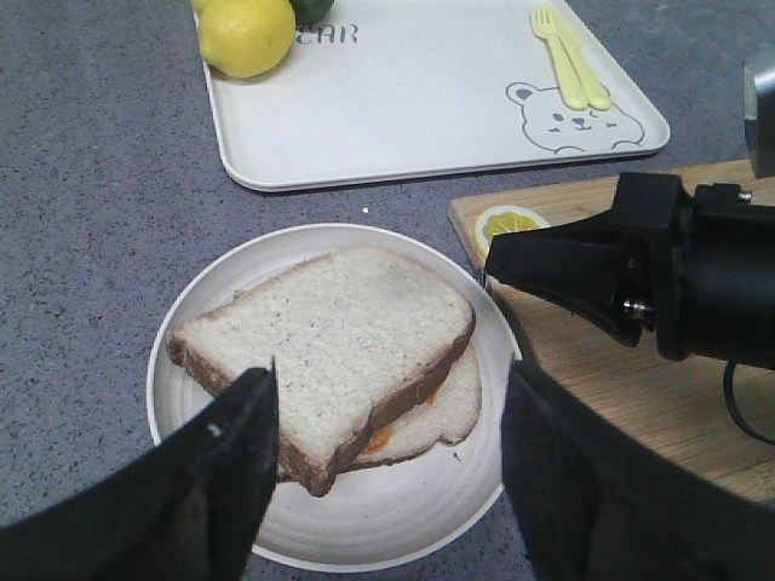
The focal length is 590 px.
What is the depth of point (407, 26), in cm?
57.1
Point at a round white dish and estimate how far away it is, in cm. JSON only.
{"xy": [365, 548], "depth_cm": 27.5}
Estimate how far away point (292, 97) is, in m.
0.479
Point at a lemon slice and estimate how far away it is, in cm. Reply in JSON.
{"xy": [509, 223], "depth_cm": 40.3}
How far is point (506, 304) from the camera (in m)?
0.368
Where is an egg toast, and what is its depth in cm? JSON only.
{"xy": [451, 413], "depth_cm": 31.6}
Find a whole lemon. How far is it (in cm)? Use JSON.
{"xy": [245, 34], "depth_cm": 44.5}
